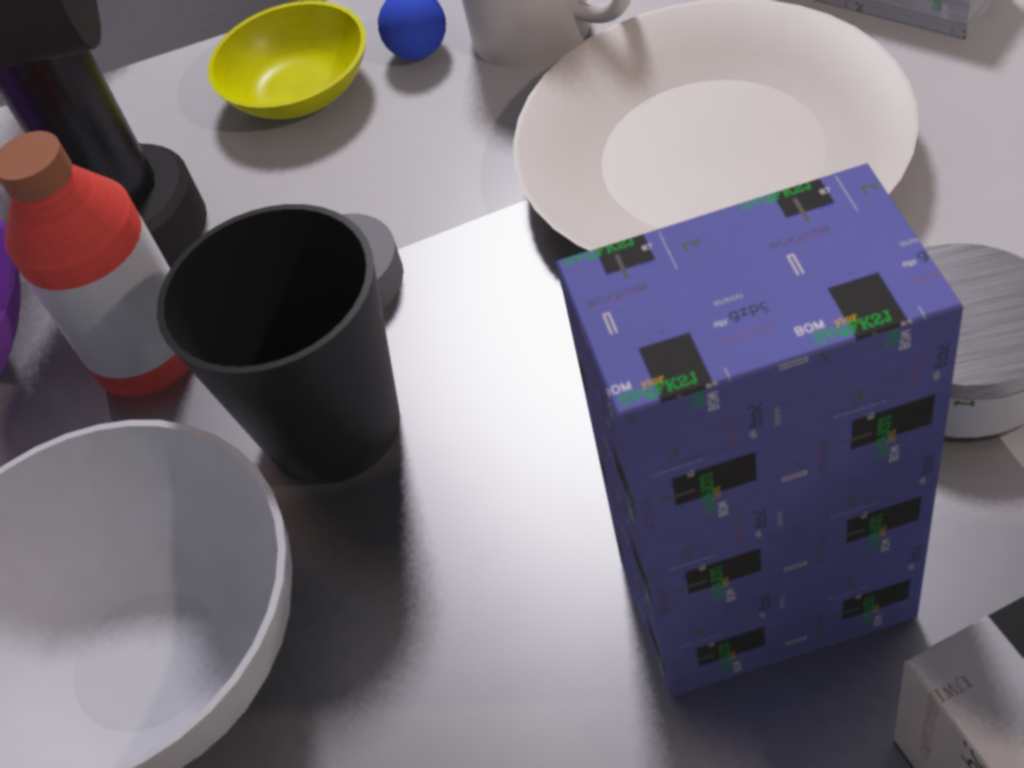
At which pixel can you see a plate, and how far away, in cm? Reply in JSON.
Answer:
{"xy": [707, 116], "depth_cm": 68.5}

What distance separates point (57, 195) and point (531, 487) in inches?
9.44

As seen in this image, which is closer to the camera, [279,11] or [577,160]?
[577,160]

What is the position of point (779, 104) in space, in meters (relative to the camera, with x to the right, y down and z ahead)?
(0.140, -0.146, 0.681)

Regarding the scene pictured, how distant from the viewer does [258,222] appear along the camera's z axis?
1.834ft

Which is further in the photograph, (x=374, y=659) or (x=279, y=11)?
(x=279, y=11)

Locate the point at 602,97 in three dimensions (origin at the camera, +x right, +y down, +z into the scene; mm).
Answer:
(49, -154, 700)

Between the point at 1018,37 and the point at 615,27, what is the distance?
21.3 cm

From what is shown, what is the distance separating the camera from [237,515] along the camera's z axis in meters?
0.549

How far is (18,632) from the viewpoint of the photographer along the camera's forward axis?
1.800ft

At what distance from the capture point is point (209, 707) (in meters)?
0.457

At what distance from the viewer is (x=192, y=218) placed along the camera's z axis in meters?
0.691

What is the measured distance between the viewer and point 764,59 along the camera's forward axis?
0.697 m

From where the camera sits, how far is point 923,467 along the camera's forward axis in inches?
16.38

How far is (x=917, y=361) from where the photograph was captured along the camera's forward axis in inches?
14.60

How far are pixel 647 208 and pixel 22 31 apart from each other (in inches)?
11.87

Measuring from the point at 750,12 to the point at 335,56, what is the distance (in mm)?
243

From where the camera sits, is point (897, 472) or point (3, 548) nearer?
point (897, 472)

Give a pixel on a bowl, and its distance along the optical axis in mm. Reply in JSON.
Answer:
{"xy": [288, 59], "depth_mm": 781}
